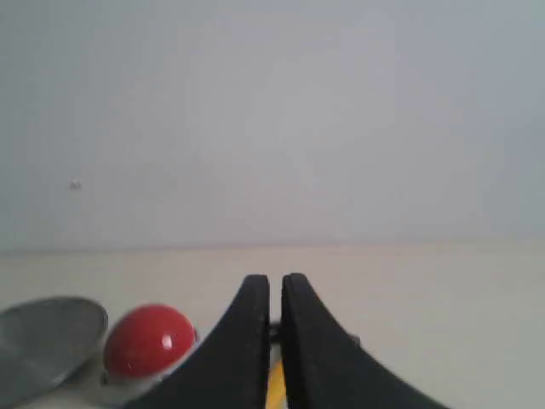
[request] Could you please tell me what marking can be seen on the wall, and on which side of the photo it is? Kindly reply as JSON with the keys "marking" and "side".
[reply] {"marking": "small spot", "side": "left"}
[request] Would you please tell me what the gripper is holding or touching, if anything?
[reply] A yellow object is visible at the gripper's dark fingers, but it isn't clear whether they are holding or touching it.
[request] How far in front of the tool tip does the spot @ (148, 341) sit along the tool axis, ignoring sideways offset? No need to be exact.
[reply] 230 mm or so.
[request] How big is the sideways gap from the hand to the spot @ (148, 341), and which way? No need to be exact.
[reply] Probably 117 mm to the left.
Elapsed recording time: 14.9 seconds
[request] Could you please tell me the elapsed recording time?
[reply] The elapsed recording time is 14.9 seconds.
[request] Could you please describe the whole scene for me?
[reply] Dark gripper fingers reach in from the bottom of the photo over a pale surface, with a plain grey wall behind. On the left are a grey, bowl-like object and a rounded red object, and part of something yellow shows by the fingers. The right side of the surface is mostly empty.
